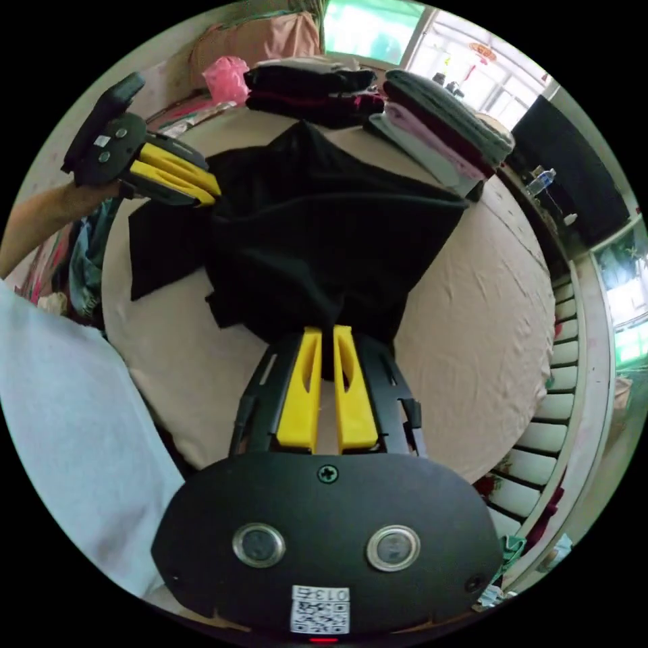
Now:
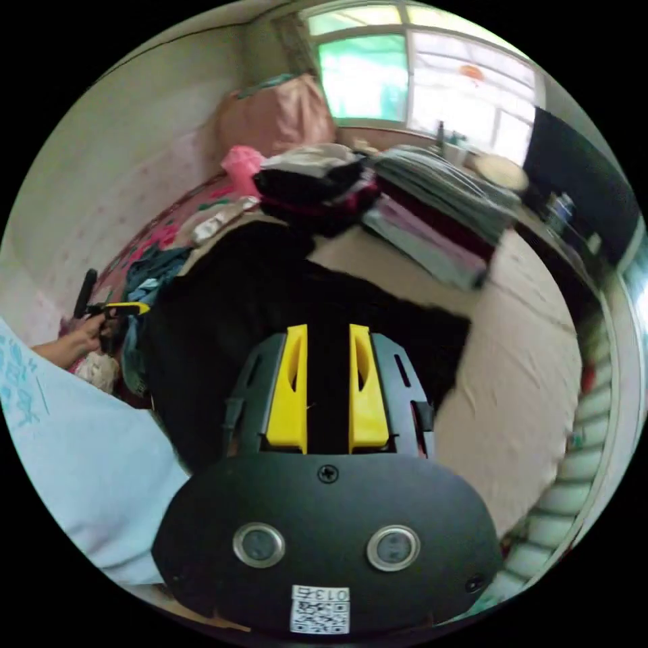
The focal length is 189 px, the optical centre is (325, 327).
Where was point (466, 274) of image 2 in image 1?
[465, 181]
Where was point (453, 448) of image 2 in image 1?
[472, 326]
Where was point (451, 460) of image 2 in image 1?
[471, 338]
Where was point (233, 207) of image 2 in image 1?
[207, 112]
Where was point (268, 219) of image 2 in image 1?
[256, 113]
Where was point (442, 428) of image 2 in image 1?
[460, 302]
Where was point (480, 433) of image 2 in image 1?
[490, 317]
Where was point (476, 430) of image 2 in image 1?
[487, 314]
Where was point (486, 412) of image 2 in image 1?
[491, 299]
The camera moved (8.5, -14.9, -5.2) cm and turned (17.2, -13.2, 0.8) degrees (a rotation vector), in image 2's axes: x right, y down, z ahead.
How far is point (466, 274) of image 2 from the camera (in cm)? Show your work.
Match in image 1: (465, 181)
Lens distortion: too large to triangulate
Depth by eye ≈ 38.1 cm
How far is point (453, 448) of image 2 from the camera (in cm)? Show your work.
Match in image 1: (472, 326)
Lens distortion: too large to triangulate
Depth by eye ≈ 25.2 cm
